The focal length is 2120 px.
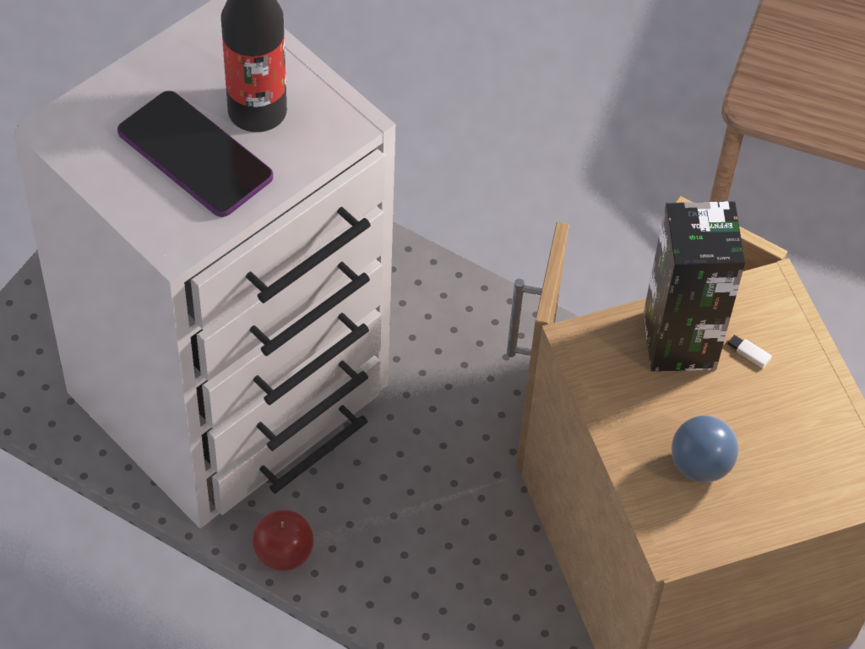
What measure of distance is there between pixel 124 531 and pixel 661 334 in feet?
4.58

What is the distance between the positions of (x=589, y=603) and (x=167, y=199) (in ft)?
2.17

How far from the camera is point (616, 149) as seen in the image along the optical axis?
374.8cm

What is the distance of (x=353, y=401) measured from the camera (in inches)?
97.44

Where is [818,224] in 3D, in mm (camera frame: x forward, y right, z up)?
(3671, 671, 174)

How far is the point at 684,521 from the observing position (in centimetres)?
209.6

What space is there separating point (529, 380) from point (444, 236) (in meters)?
1.33

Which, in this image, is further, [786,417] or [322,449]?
[322,449]

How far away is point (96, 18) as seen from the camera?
3880 mm

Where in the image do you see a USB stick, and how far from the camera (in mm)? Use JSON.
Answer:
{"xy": [750, 351], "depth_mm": 2201}

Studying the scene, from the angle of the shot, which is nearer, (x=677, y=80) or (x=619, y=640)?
(x=619, y=640)

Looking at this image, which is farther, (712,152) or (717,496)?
(712,152)

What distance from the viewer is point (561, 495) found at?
91.61 inches

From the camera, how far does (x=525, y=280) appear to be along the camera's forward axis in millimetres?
3584

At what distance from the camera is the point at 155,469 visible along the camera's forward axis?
242.6 centimetres

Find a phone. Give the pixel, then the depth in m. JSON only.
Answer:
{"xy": [195, 153], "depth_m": 2.095}

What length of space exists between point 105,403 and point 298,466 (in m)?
0.23

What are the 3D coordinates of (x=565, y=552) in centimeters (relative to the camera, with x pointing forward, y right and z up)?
(237.5, 14.9, -25.6)

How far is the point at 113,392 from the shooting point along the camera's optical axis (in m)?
2.38
